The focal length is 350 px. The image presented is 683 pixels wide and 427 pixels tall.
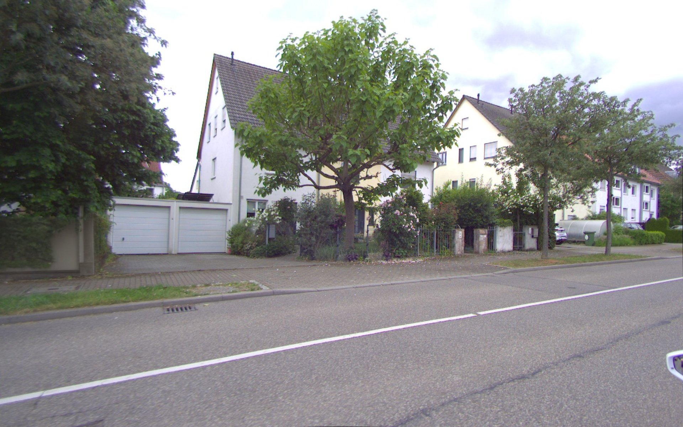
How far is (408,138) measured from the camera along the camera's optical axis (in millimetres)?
14004

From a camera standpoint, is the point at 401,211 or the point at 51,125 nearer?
the point at 51,125

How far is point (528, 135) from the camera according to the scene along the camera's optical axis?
13.3 m

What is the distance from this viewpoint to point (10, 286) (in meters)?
6.62

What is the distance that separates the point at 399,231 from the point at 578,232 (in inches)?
693

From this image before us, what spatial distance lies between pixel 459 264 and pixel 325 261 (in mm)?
4332

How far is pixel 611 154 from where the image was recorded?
16380mm

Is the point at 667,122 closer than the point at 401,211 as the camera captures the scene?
No

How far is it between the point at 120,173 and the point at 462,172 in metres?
27.2

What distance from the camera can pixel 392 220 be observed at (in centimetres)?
1232

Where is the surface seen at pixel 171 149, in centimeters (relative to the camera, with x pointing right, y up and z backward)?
(-506, 187, -1027)

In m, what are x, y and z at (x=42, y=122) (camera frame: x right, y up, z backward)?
(-6.18, 1.85, -7.17)

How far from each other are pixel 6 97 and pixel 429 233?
13576 mm

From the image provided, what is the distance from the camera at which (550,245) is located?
1861cm

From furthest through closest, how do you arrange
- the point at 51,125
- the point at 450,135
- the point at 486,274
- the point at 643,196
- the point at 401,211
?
the point at 643,196 → the point at 450,135 → the point at 401,211 → the point at 486,274 → the point at 51,125

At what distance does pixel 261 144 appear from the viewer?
1315 cm

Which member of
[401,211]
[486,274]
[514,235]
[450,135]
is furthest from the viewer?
[514,235]

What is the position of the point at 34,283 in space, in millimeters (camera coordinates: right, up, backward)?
(-6068, -1270, -6865)

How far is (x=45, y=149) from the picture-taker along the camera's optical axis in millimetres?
7048

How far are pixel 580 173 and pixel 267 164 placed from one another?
14652mm

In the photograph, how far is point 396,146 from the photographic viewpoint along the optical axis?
38.3 ft

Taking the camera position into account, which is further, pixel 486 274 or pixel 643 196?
pixel 643 196

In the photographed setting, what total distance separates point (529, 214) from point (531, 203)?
1.22 m
